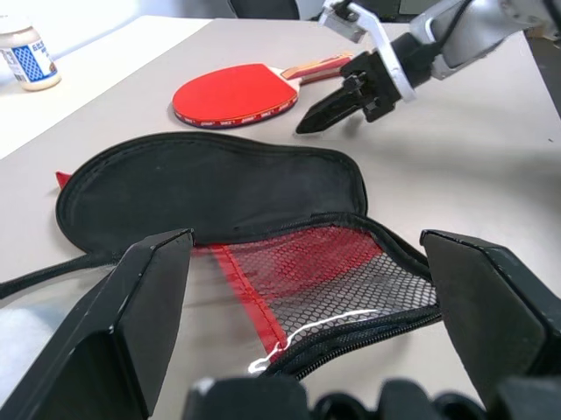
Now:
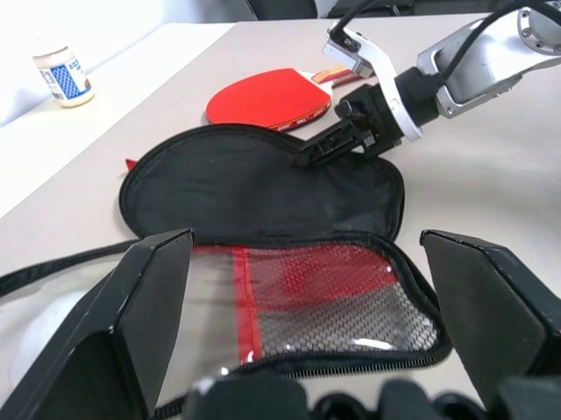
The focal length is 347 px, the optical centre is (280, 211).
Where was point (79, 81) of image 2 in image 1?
[43, 64]
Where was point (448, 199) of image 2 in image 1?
[401, 194]
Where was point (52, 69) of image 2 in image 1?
[13, 49]
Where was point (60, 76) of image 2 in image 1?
[23, 57]
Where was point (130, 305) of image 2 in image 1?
on the gripper
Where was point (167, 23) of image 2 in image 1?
[144, 15]
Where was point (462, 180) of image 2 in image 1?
[416, 177]
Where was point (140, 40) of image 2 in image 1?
[115, 30]
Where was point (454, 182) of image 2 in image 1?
[409, 178]
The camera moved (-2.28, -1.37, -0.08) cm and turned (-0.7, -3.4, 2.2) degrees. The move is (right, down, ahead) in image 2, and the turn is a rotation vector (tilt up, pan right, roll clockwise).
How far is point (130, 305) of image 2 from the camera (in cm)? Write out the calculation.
Match in image 1: it moves with the camera, so can't triangulate
Depth by eye ≈ 6.2 cm
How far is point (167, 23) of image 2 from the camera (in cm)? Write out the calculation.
Match in image 1: (144, 15)
Lens distortion: small
Corrected for the turn = (144, 15) rotated by (0.7, 3.4, -2.2) degrees = (159, 19)
Disparity in x = 159 − 167 = -8 px, too small to triangulate
Depth by eye ≈ 95.2 cm
